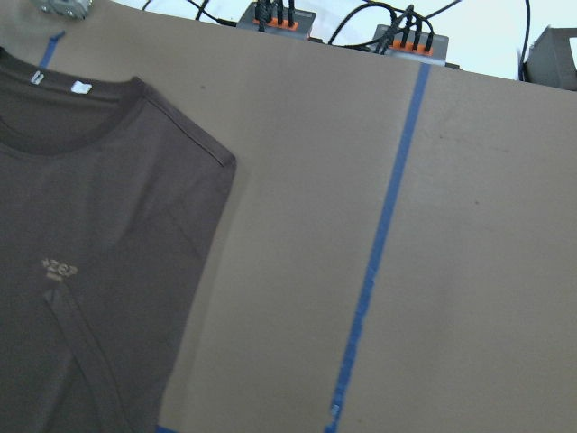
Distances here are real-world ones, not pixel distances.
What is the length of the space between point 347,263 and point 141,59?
1.023 ft

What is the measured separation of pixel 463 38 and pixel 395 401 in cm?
44.9

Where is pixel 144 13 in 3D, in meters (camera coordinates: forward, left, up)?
(0.470, 0.164, 0.227)

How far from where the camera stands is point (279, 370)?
355mm

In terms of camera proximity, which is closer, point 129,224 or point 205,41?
point 129,224

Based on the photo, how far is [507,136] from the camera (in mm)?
398

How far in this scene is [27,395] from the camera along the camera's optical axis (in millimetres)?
363

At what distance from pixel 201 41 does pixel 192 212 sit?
194mm

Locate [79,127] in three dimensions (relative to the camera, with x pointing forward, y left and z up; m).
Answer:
(0.436, 0.219, 0.092)

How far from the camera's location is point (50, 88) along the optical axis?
452mm

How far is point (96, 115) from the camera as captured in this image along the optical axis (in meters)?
0.438

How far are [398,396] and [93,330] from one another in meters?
0.272

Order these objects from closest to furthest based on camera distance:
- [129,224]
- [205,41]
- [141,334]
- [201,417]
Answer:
[201,417]
[141,334]
[129,224]
[205,41]

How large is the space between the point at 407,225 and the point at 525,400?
16.9 cm

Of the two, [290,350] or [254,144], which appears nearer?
[290,350]

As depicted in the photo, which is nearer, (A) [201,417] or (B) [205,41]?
(A) [201,417]

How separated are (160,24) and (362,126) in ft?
0.839

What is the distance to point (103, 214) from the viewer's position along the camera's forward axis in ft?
1.334

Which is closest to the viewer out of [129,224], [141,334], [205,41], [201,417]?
[201,417]

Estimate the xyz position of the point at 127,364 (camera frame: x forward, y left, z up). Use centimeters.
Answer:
(36.5, 14.2, -13.1)

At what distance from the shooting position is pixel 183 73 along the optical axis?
1.460ft

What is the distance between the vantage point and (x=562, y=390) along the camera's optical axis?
0.335 meters

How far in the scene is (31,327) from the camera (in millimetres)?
380
